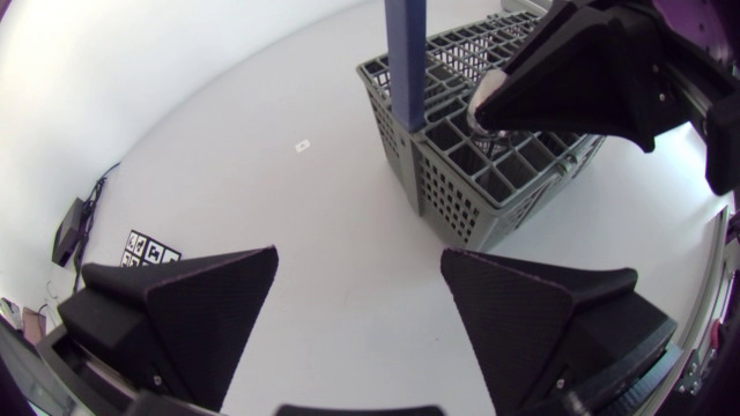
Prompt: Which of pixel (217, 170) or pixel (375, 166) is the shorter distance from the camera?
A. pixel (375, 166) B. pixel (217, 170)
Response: A

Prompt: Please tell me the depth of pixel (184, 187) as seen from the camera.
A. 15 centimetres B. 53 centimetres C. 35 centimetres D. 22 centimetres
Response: C

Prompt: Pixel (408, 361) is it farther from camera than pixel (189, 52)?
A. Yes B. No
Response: B

